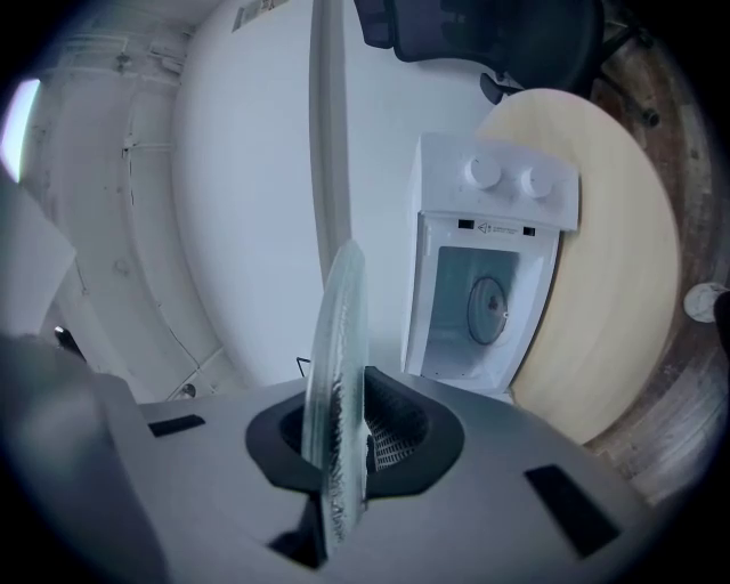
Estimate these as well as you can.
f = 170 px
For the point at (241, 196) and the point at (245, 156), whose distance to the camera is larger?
the point at (241, 196)

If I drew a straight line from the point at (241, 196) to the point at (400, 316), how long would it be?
about 136.4 cm

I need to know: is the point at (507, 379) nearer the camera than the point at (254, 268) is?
yes

